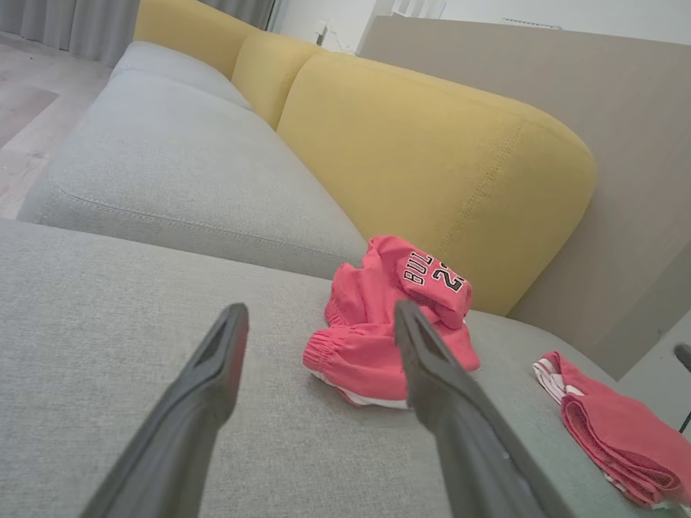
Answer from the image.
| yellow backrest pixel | <432, 159> |
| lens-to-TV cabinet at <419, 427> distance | No TV cabinet in this image |
